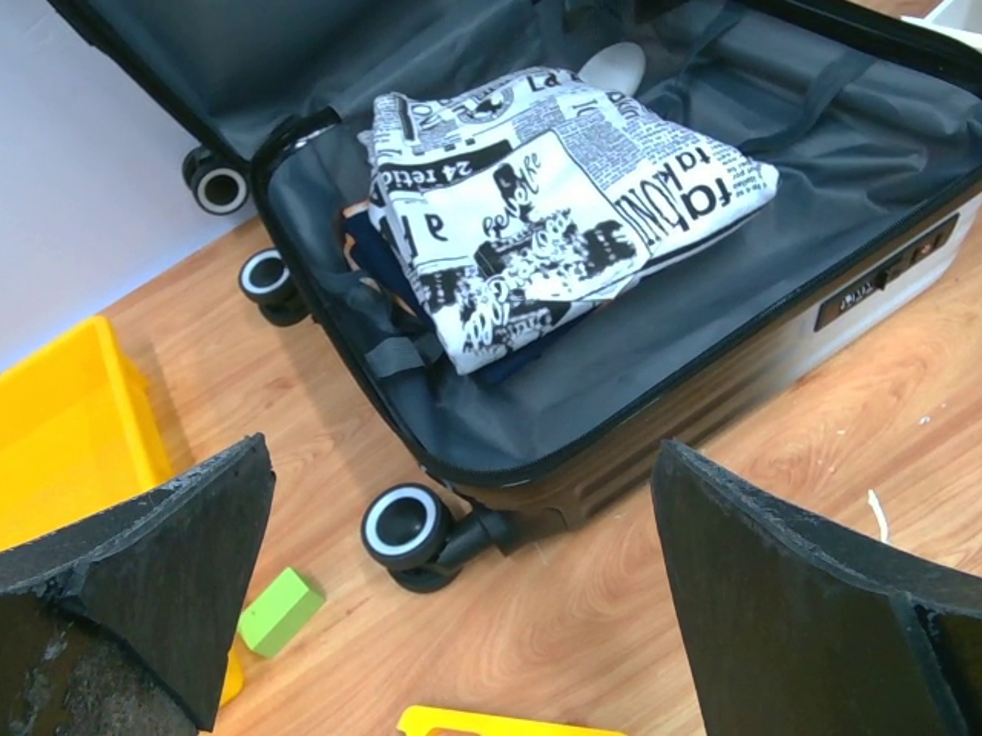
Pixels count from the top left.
<question>If the photo were rotated 90 degrees counterclockwise, would the green block at 276,614 appear above or below the luggage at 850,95?
[A] above
[B] below</question>
<answer>[B] below</answer>
<question>If the photo were cut along a vertical line running between the green block at 276,614 and the luggage, which piece would hold the green block at 276,614, the left or right one?
[A] left
[B] right</question>
<answer>[A] left</answer>
